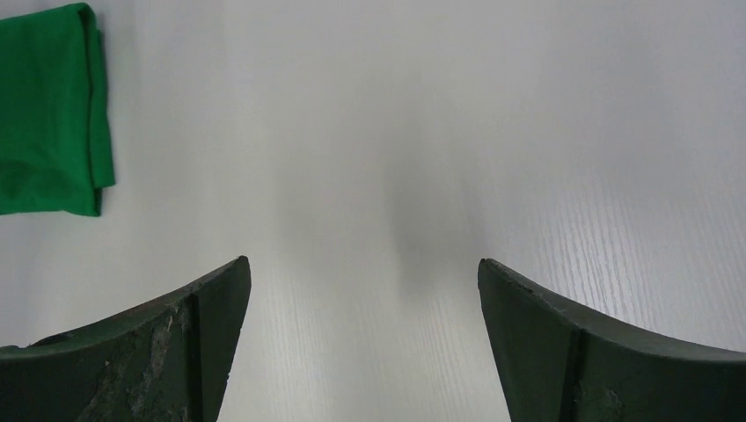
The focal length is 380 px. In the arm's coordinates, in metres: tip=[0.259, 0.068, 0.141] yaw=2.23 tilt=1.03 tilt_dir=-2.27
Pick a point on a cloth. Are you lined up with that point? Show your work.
Cloth: pixel (55, 141)
Going straight down, the gripper lands at: (425, 264)
Error right in the image ≈ -0.377 m
Error up in the image ≈ 0.123 m
Image right, in the arm's axes = (cos(yaw), sin(yaw)) = (cos(2.23), sin(2.23)) = (-0.612, 0.790)
Image up, in the arm's axes = (-sin(yaw), cos(yaw)) = (-0.790, -0.612)
Move = error right · image right + error up · image up = -0.377 · (-0.612, 0.790) + 0.123 · (-0.790, -0.612) = (0.134, -0.373) m
New position = tip + move = (0.259, 0.068) + (0.134, -0.373) = (0.393, -0.305) m
Length of the move = √(0.134² + (-0.373)²) = 0.396 m
Lined up (within 0.02 m)? 0.396 ≥ 0.02, so no
